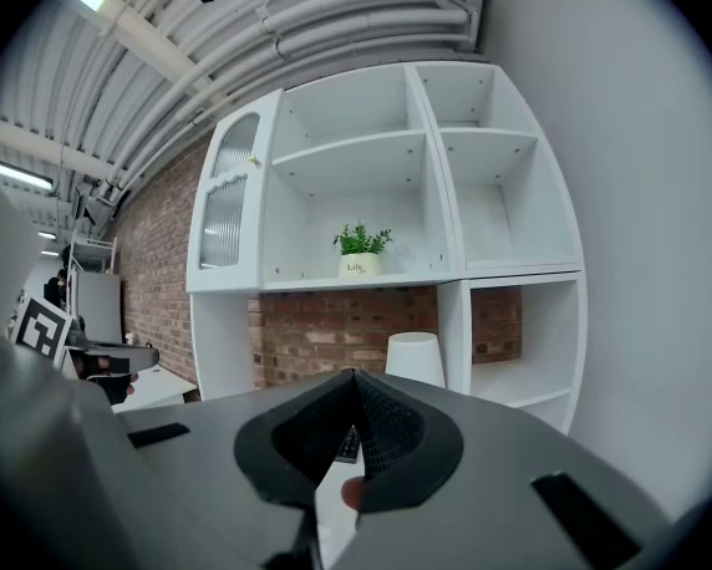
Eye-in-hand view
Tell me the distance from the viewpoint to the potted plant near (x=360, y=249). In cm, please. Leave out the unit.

49.5

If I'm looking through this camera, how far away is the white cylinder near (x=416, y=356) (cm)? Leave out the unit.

36.8

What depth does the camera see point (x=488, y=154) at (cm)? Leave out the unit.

36.3

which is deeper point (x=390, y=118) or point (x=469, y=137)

point (x=390, y=118)

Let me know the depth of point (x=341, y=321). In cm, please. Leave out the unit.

66.5

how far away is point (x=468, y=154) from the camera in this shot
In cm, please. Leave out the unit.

37.6

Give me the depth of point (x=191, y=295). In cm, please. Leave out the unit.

45.5

